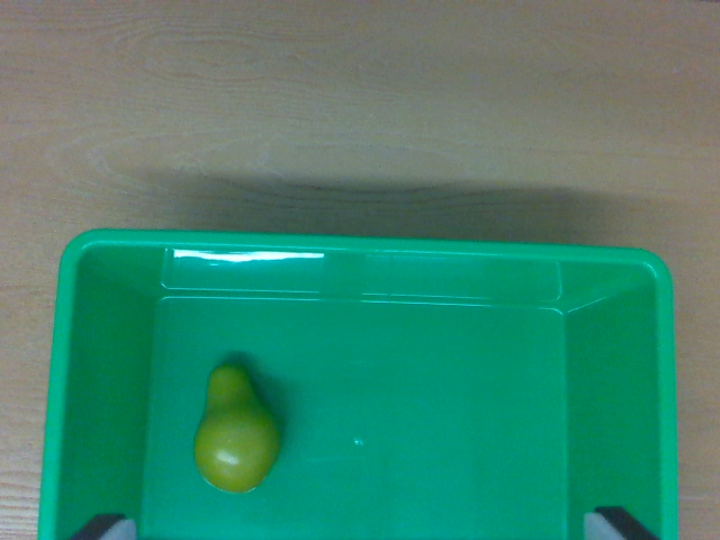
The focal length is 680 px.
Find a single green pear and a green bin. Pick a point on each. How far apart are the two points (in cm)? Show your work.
Single green pear: pixel (236, 433), depth ≈ 50.0 cm
Green bin: pixel (360, 242), depth ≈ 45.0 cm
Difference across the image ≈ 16.4 cm
Depth difference = 50.0 − 45.0 = 5.0 cm
Distance = √(difference across the image² + depth difference²) = √(16.4² + 5.0²) = 17.1 cm
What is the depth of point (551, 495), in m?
0.565
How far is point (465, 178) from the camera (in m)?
0.594
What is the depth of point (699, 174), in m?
0.604
